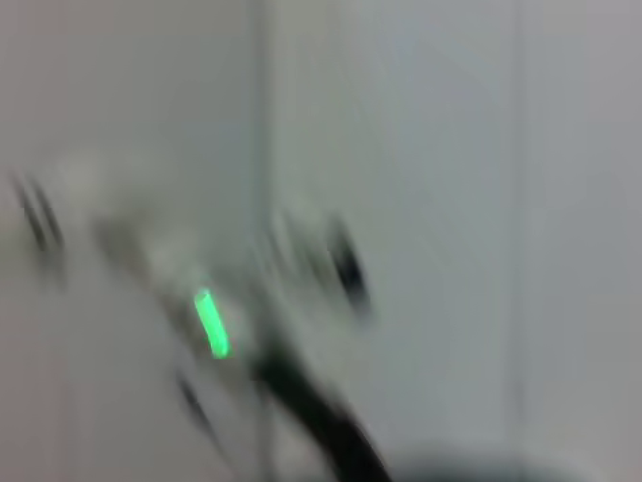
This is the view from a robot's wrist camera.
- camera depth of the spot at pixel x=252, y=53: 1.37 meters
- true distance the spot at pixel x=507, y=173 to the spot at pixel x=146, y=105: 0.69 meters
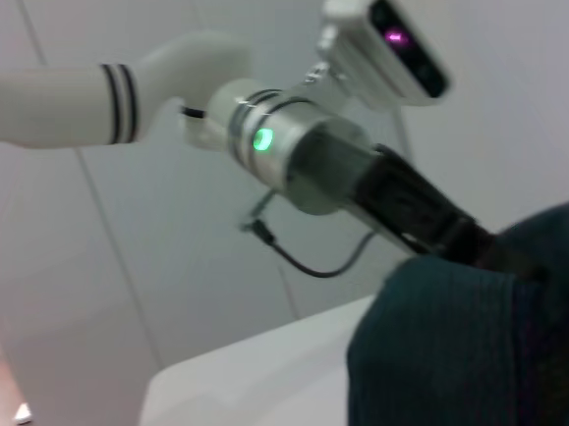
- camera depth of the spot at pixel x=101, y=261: 1.47 meters
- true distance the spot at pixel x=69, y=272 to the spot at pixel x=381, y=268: 0.78 meters
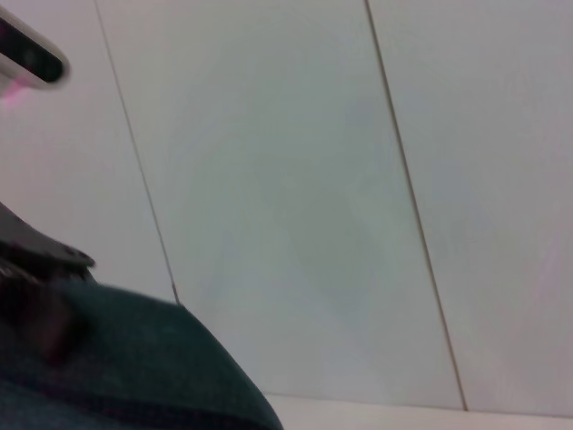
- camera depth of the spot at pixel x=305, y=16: 0.50 meters
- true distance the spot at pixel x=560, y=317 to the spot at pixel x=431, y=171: 0.15 meters
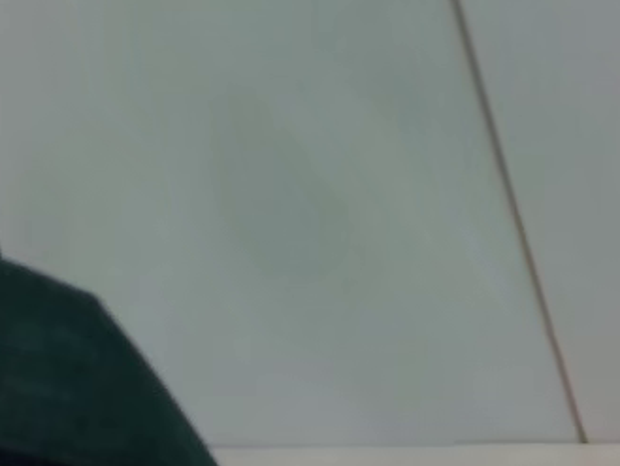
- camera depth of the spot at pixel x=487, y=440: 0.56 meters
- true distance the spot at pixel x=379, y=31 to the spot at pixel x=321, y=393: 0.20 meters
